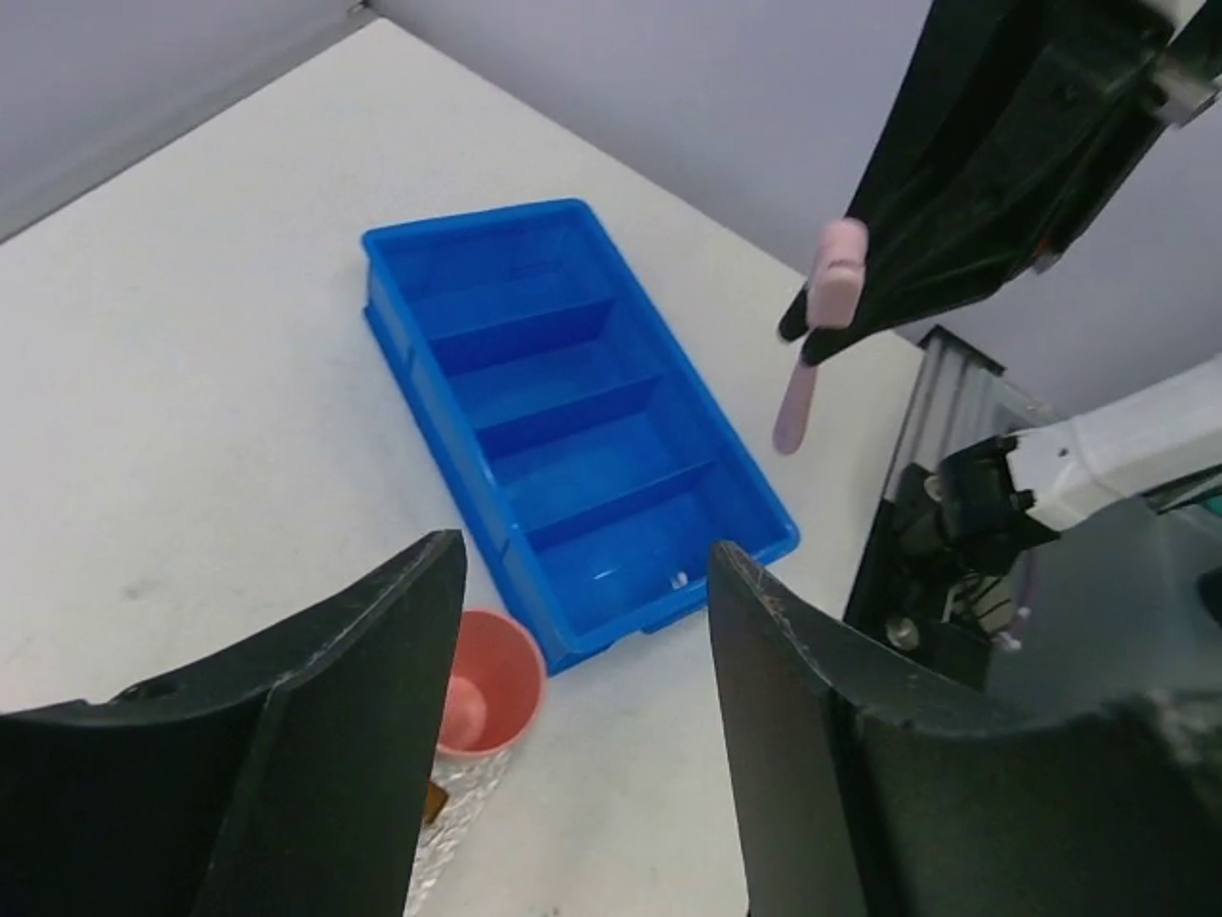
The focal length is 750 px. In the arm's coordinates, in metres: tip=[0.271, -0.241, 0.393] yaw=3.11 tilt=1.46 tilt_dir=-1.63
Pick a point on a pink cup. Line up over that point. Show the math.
Pink cup: at (499, 673)
Where the gripper would land: (417, 812)
Gap right in the image ~ 0.035 m
Gap up in the image ~ 0.074 m
Image right, in the arm's axes = (cos(yaw), sin(yaw)) = (cos(3.11), sin(3.11)) = (-1.000, 0.032)
Image up, in the arm's axes = (-sin(yaw), cos(yaw)) = (-0.032, -1.000)
Move = gap right * image right + gap up * image up = 0.035 * (-1.000, 0.032) + 0.074 * (-0.032, -1.000) = (-0.037, -0.073) m
New position = tip + move = (0.271, -0.241) + (-0.037, -0.073) = (0.234, -0.314) m
Distance to move = sqrt((-0.037)**2 + (-0.073)**2) = 0.082 m
Lined up before the move (within 0.02 m)? 0.082 >= 0.02, so no
